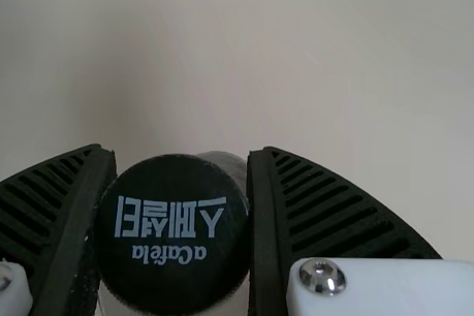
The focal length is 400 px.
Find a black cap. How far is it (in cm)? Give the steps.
Location: (171, 223)
Opposite edges: (172, 155), (172, 315)
Span in pixels = 315 - 155 = 160 px
Real span ≈ 3.8 cm
Distance from the camera = focal length · real span / span in pixels = 400 · 3.8 / 160 = 9.5 cm
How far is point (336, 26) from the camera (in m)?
0.303
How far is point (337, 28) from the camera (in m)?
0.302
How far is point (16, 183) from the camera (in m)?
0.099
